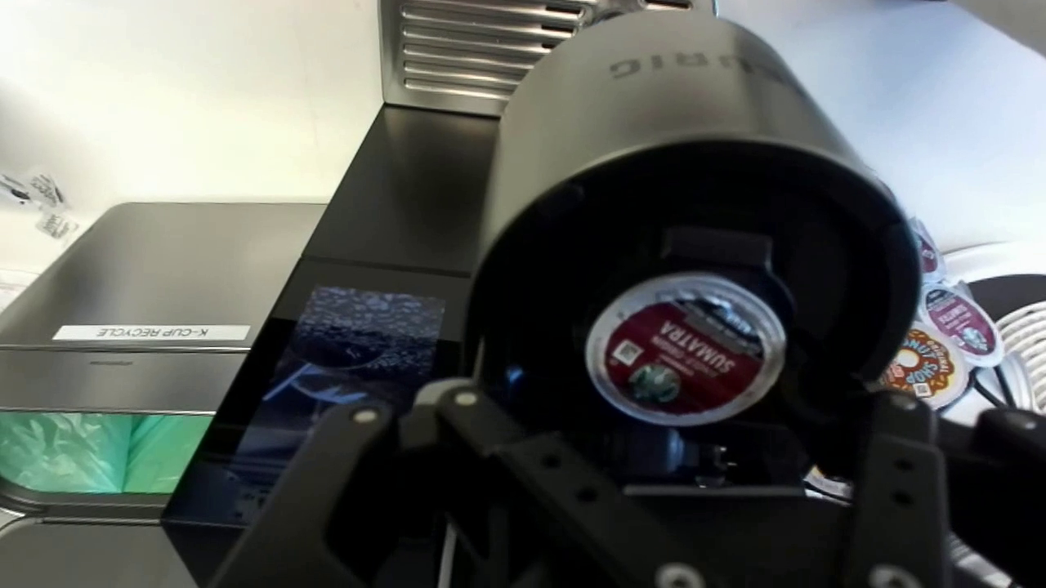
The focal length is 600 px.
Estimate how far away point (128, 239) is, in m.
0.450
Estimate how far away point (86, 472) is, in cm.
40.7
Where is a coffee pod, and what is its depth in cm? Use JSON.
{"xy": [686, 350], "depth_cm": 15.1}
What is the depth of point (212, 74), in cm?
42.0
